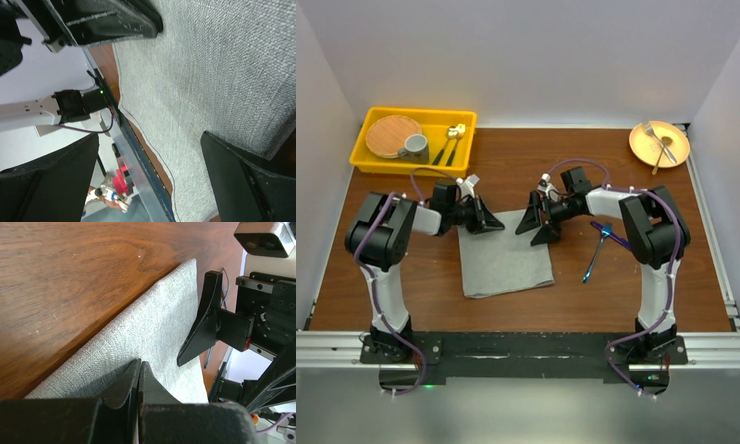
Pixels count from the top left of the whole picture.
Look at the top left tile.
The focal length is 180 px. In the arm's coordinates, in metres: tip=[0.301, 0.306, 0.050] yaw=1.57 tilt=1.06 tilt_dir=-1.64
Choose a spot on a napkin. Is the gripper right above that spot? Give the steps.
Napkin: pixel (208, 69)
Spot straight below the gripper: (190, 117)
Gap right in the image ≈ 0.008 m
Gap up in the image ≈ 0.054 m
Image right, in the arm's axes = (cos(yaw), sin(yaw)) = (cos(1.57), sin(1.57)) = (0.001, 1.000)
Image up, in the arm's axes = (-sin(yaw), cos(yaw)) = (-1.000, 0.001)
Move = gap right × image right + gap up × image up = 0.008 × (0.001, 1.000) + 0.054 × (-1.000, 0.001) = (-0.054, 0.008) m
New position = tip + move = (0.301, 0.306) + (-0.054, 0.008) = (0.247, 0.314) m
Distance to move = √((-0.054)² + 0.008²) = 0.055 m
Lined up (within 0.02 m)? 0.055 ≥ 0.02, so no
